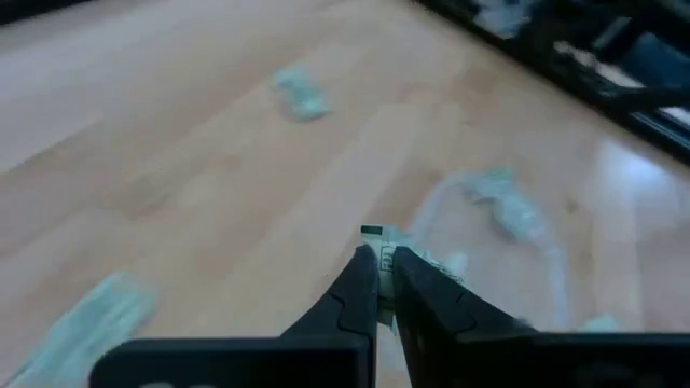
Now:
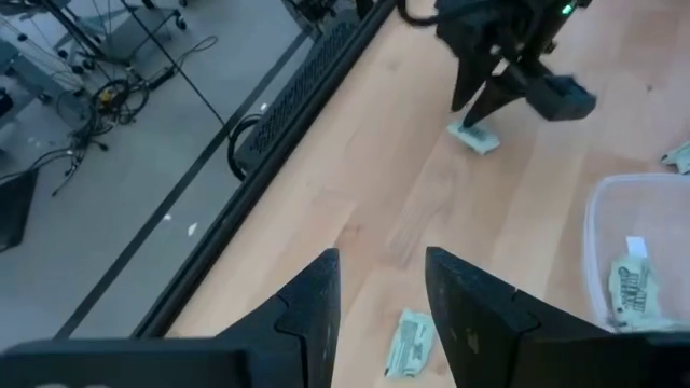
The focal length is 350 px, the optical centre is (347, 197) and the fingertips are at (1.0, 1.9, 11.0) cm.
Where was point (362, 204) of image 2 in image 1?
[105, 125]
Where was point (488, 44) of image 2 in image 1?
out of view
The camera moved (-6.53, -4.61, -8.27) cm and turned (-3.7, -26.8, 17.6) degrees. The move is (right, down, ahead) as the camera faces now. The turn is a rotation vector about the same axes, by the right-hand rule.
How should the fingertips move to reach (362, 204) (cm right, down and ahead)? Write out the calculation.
Match in image 1: (105, 125)
Lens distortion: small
Without the rotation = (105, 125) rotated by (3.7, 26.8, -17.6) degrees = (285, 158)
Parallax in x = 285 - 362 = -77 px
Pixels from centre = 285 - 347 = -62 px
Depth = (focal length * move right - pixels from centre * move ahead) / parallax = (350 * (-6.53) - (-62) * (-8.27)) / (-77) = (-2285.5 - 512.74) / (-77) = -2798.24 / (-77) = 36.3 cm
Right of the camera = (x - centre x) * depth / focal length = (362 - 347) * 36.3 / 350 = 1.6 cm
Down from the camera = (y - centre y) * depth / focal length = (204 - 197) * 36.3 / 350 = 0.7 cm
Offset = (right, down, depth) - fingertips = (1.6, 0.7, 36.3) - (1.0, 1.9, 11.0) = (0.6, -1.2, 25.3) cm
Between the fingers? no
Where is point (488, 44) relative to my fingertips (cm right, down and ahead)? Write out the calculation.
Match in image 1: out of view, so can't triangulate
Depth by eye ≈ 28.3 cm
Right of the camera ≈ 11.5 cm
Down from the camera ≈ -12.5 cm
Offset = (right, down, depth) - fingertips = (11.5, -12.5, 28.3) - (1.0, 1.9, 11.0) = (10.5, -14.4, 17.3) cm
Between the fingers? no
